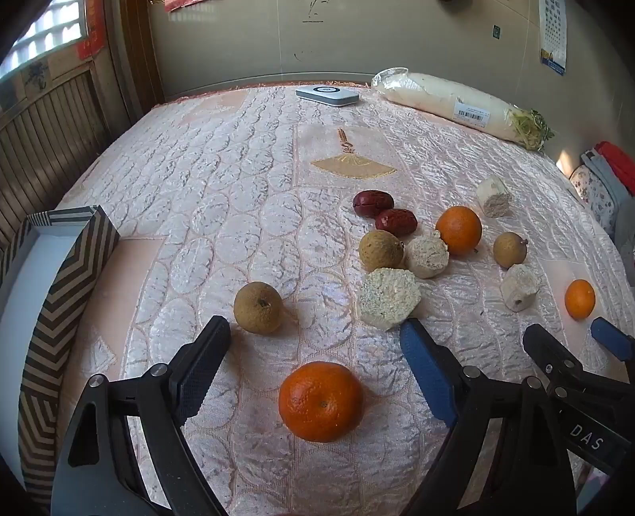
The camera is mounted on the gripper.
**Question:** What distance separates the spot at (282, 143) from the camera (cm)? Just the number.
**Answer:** 23.4

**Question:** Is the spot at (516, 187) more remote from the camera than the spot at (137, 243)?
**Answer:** yes

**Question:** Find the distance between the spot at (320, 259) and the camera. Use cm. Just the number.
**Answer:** 14.5

